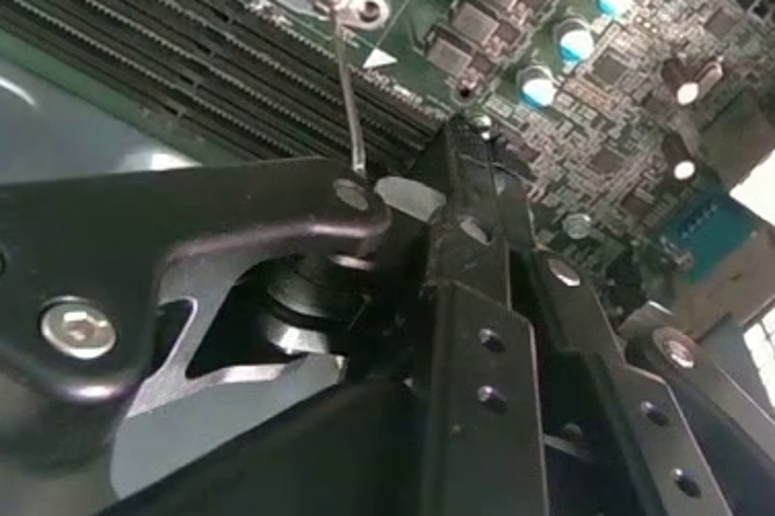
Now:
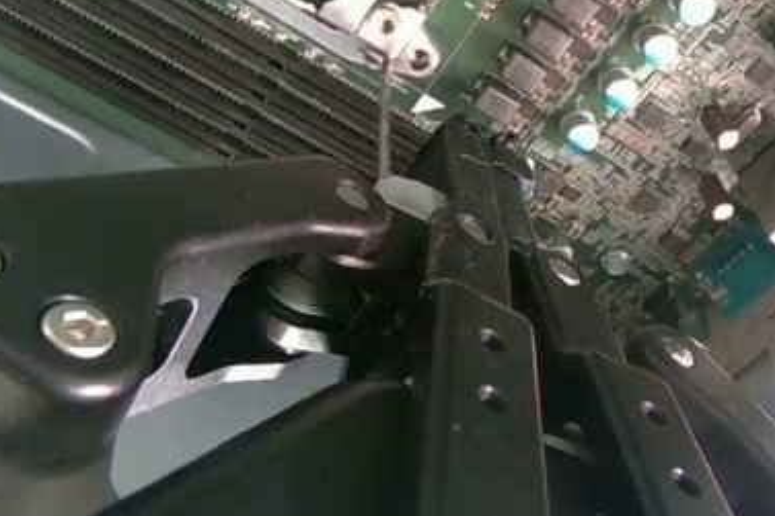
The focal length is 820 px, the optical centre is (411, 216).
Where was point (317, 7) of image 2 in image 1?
out of view
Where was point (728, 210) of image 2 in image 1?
[690, 168]
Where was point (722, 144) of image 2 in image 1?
[682, 98]
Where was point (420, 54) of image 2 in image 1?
[369, 5]
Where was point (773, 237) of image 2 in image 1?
[735, 193]
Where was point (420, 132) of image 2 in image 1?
[374, 89]
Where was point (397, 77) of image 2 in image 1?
[347, 29]
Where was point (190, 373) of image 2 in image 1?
on the gripper
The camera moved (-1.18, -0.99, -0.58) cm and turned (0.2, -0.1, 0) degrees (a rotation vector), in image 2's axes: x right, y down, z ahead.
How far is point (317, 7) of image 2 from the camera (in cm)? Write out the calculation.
Match in image 1: out of view, so can't triangulate
Estimated depth ≈ 19.3 cm
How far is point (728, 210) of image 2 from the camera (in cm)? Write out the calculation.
Match in image 1: (690, 168)
Lens distortion: small
Corrected for the turn = (690, 168) rotated by (-0.2, 0.1, 0) degrees = (692, 171)
Shift in y = 171 − 210 = -39 px
Pixels from centre = 171 − 216 = -45 px
Depth = (focal length × move down − pixels from centre × move ahead) / shift = (820 × (-0.99) − (-45) × (-0.58)) / (-39) = (-811.8 − 26.1) / (-39) = -837.9 / (-39) = 21.5 cm
